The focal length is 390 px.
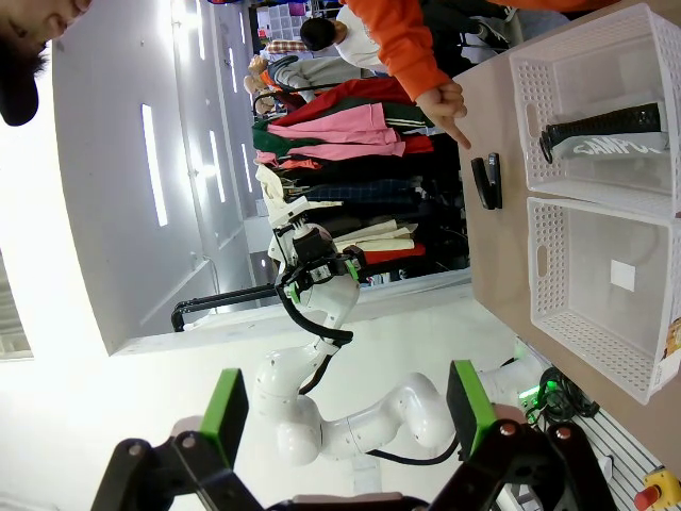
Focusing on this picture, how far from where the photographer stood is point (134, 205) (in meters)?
2.63

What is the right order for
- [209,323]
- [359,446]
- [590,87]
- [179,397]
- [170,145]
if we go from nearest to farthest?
[590,87], [359,446], [179,397], [209,323], [170,145]

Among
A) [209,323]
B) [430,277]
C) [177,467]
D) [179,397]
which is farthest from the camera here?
[430,277]

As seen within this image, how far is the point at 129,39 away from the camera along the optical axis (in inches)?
102.90

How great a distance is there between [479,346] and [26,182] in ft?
9.28

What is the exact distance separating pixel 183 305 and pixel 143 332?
537 mm

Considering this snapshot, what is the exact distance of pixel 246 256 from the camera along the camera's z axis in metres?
6.01

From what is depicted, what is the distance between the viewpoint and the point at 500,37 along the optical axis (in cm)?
163.2

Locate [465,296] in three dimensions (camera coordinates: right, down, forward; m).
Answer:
(0.679, 0.198, 2.070)

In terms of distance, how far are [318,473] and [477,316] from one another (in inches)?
52.25

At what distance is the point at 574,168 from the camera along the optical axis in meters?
0.51

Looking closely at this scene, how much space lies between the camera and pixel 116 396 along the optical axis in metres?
2.02

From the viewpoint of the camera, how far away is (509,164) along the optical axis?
2.344 feet

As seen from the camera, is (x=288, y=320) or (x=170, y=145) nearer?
(x=288, y=320)

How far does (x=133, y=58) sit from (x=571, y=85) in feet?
11.43

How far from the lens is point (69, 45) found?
5.658 feet

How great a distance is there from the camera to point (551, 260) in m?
0.57

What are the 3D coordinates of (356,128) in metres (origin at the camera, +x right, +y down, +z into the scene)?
(0.065, -0.627, 1.756)

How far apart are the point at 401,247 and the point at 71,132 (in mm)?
2090

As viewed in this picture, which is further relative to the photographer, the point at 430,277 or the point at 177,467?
the point at 430,277

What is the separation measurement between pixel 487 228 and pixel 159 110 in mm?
3511

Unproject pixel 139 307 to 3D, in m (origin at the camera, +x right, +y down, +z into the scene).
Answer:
(-1.440, 0.327, 2.464)

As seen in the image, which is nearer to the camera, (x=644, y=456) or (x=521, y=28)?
(x=644, y=456)
